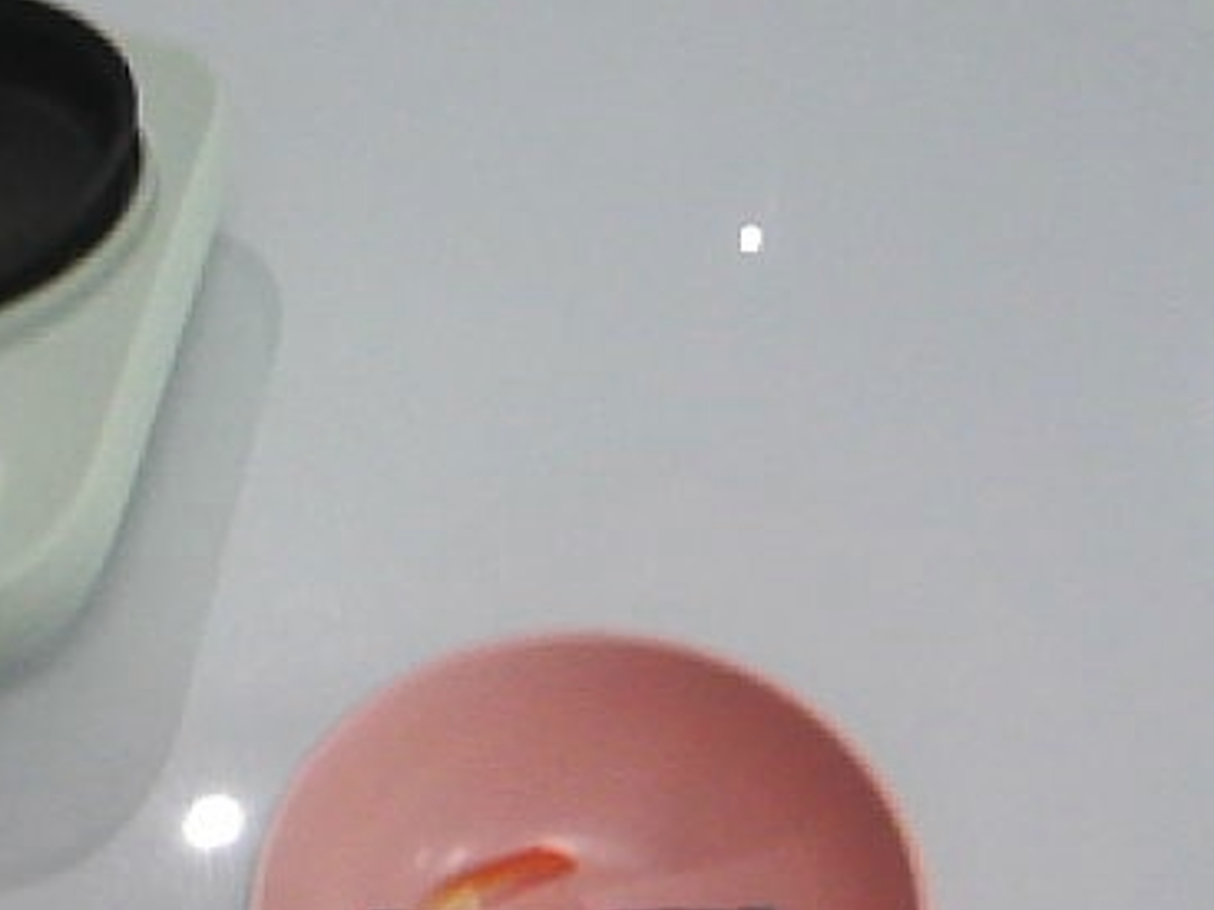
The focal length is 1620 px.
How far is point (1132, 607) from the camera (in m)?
0.453
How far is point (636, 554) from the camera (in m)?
0.465
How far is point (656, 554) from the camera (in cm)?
46.5
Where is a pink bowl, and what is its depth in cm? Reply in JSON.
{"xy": [643, 766], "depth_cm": 38.0}
